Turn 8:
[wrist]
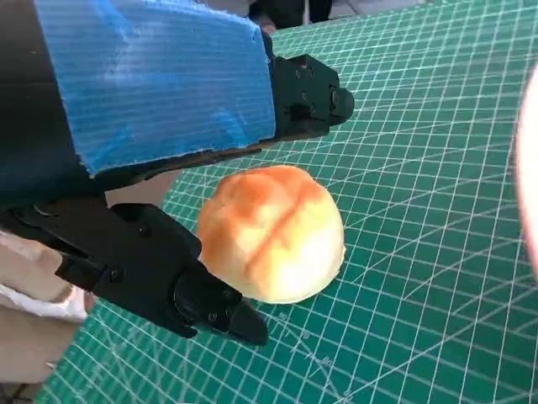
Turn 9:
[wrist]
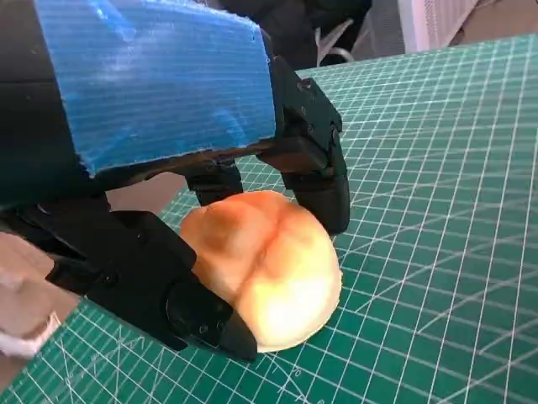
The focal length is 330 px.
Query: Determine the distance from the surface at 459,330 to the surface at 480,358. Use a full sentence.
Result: As the crow flies, the surface at 459,330 to the surface at 480,358 is 0.011 meters.
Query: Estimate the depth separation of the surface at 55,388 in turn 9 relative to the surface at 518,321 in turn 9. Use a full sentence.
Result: The front-to-back separation from the surface at 518,321 in turn 9 back to the surface at 55,388 in turn 9 is 0.061 meters.
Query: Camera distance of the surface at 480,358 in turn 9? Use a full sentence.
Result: Looking through the camera, the surface at 480,358 in turn 9 is about 0.109 meters away.
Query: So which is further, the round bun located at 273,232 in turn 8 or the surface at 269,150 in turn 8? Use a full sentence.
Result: Between the surface at 269,150 in turn 8 and the round bun located at 273,232 in turn 8, the one that lies farther from the camera is the surface at 269,150 in turn 8.
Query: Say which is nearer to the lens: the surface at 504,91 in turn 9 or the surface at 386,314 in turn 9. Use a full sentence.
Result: Between the surface at 504,91 in turn 9 and the surface at 386,314 in turn 9, the one more in the foreground is the surface at 386,314 in turn 9.
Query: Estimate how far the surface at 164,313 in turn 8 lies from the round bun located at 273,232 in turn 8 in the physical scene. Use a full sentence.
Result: The round bun located at 273,232 in turn 8 and the surface at 164,313 in turn 8 are 0.068 meters apart.
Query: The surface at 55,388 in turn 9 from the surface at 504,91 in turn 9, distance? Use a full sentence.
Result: The distance from the surface at 55,388 in turn 9 to the surface at 504,91 in turn 9 is 0.306 meters.
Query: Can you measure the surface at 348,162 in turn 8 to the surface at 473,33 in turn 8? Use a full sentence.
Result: From the surface at 348,162 in turn 8 to the surface at 473,33 in turn 8 it is 0.124 meters.
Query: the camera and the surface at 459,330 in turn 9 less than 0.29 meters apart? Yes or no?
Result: Yes
